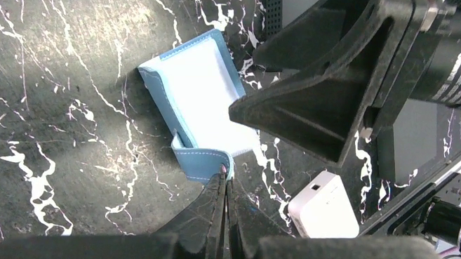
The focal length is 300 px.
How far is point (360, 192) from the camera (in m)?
0.417
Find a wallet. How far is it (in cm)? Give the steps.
Pixel: (191, 78)
Edges: (168, 126), (244, 94)
Apparent span = √((244 − 168)² + (126 − 94)²) = 82 px
Real span ≈ 7.2 cm
Depth = focal length × real span ÷ apparent span = 300 × 7.2 ÷ 82 = 26.3 cm
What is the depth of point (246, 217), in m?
0.091
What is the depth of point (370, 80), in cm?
14.3
